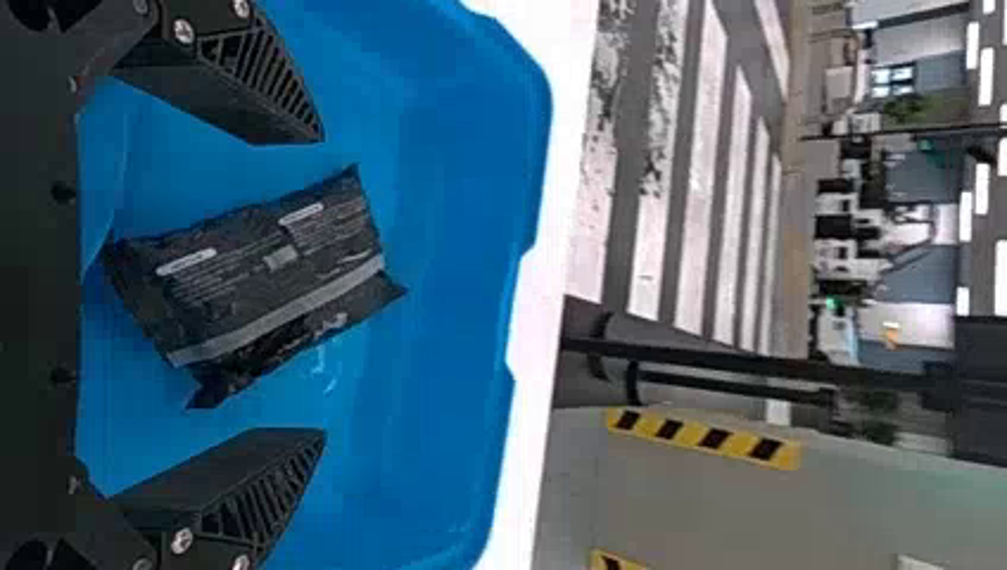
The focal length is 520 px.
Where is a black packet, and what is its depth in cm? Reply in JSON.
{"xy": [243, 288], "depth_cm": 22.7}
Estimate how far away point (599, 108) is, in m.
2.242
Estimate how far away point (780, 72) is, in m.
5.721
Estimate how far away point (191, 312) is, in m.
0.216
